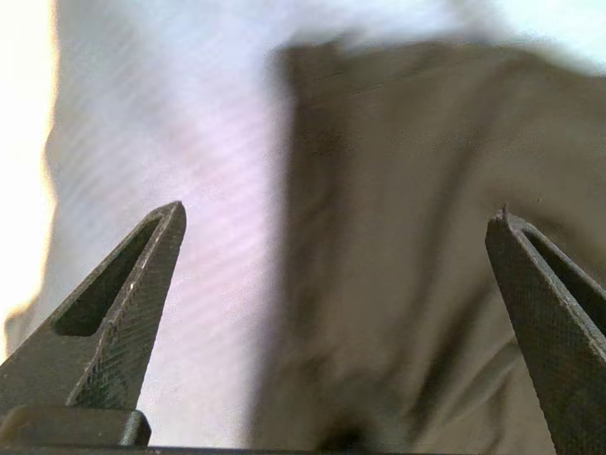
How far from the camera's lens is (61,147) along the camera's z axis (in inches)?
8.61

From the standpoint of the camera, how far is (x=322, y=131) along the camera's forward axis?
211 millimetres

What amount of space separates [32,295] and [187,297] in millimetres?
100

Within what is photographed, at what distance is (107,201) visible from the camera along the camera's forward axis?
0.209m

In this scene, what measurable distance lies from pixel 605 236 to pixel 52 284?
332 millimetres

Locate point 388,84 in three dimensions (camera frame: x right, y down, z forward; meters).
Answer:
(0.046, -0.077, 0.222)

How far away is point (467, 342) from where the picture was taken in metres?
0.235

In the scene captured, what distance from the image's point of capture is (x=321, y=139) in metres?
0.210

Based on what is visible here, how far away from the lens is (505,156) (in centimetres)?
24.2

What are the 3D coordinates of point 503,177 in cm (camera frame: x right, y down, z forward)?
(11.7, -2.9, 24.1)

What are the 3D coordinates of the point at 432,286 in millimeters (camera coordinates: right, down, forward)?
(72, 33, 228)

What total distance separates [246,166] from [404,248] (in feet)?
0.309

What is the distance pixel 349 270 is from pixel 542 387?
13.1cm

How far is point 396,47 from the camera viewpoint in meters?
0.226

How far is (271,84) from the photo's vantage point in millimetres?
207

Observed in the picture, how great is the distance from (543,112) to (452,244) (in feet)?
0.341

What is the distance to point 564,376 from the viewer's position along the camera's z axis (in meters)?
0.078

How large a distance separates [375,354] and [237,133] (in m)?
0.136
